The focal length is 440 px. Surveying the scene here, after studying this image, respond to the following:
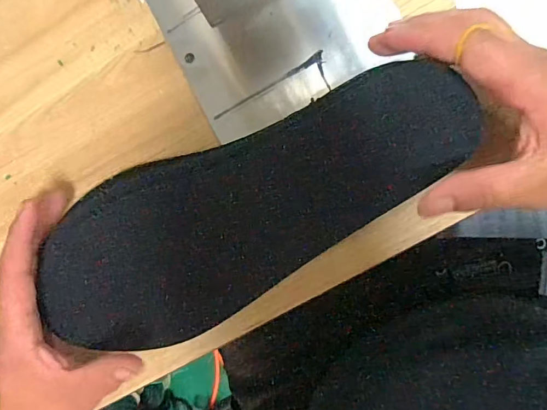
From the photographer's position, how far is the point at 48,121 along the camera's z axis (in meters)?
0.321

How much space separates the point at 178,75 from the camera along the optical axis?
31.1cm

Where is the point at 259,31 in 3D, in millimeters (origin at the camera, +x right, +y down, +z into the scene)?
(-10, -120, 305)

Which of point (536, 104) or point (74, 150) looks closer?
point (536, 104)

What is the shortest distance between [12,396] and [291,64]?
0.894 feet

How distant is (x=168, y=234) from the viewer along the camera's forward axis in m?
0.282

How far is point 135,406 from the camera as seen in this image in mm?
919

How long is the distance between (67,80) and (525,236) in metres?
0.451

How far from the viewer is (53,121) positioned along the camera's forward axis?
320 mm

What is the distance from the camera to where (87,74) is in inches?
12.55

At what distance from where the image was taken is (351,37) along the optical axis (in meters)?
0.296

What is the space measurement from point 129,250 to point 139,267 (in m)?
0.013

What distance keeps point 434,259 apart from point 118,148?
34.3 centimetres

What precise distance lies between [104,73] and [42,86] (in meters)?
0.053

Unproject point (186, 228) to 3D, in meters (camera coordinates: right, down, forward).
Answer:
(-0.056, 0.015, 0.283)

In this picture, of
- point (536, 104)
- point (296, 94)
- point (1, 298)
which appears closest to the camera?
point (536, 104)

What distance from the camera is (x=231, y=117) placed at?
306mm

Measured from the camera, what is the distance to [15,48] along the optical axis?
13.01 inches

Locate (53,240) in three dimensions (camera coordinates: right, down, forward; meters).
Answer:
(-0.142, 0.023, 0.277)

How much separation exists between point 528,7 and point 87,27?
0.301 metres

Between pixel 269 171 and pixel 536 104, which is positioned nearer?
pixel 536 104

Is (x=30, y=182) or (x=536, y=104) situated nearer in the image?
(x=536, y=104)

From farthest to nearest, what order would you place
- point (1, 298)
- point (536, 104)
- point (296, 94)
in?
point (296, 94) → point (1, 298) → point (536, 104)
